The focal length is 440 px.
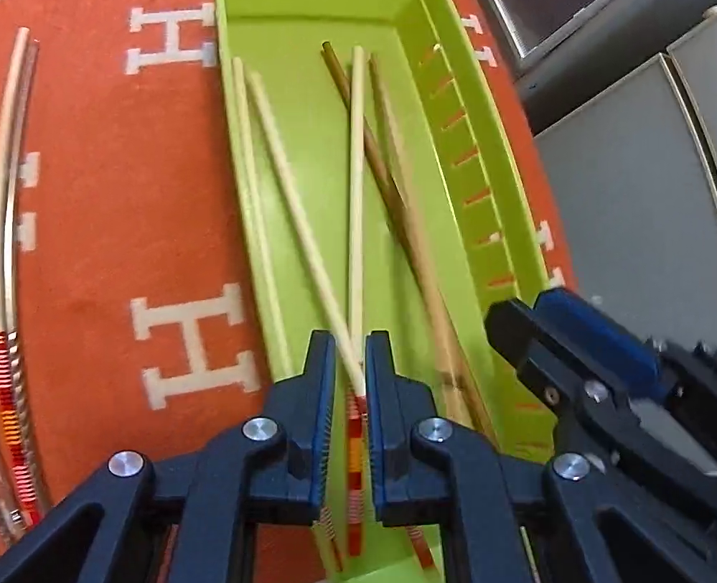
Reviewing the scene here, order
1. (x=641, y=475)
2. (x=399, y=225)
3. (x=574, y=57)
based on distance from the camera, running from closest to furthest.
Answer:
(x=641, y=475) < (x=399, y=225) < (x=574, y=57)

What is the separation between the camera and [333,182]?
19.5cm

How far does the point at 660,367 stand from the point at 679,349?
15 millimetres

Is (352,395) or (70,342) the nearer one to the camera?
(70,342)

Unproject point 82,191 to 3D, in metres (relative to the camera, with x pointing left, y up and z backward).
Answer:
(0.116, 0.038, -0.156)

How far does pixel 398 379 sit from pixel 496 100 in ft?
0.687

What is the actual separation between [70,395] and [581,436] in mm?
174

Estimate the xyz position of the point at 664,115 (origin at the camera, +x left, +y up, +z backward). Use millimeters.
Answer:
(-378, 197, -412)

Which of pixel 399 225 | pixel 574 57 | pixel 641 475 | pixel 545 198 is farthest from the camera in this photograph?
pixel 574 57

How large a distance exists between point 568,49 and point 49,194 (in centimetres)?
62.6

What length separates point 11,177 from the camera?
0.143 m

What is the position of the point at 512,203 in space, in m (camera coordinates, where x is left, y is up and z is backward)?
(-0.066, 0.036, -0.180)

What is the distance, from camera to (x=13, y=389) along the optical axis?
13.4 cm

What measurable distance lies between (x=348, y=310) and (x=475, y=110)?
0.353 feet

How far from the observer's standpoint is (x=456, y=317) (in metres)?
0.206

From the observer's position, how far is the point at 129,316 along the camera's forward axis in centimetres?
15.9

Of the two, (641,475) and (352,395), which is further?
(352,395)

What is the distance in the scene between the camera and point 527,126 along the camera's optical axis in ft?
0.820

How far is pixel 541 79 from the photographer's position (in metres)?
0.576

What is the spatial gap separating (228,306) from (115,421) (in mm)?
68

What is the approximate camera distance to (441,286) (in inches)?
8.08

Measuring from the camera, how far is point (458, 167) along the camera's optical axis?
0.672 ft

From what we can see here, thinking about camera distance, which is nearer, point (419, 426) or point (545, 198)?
point (419, 426)
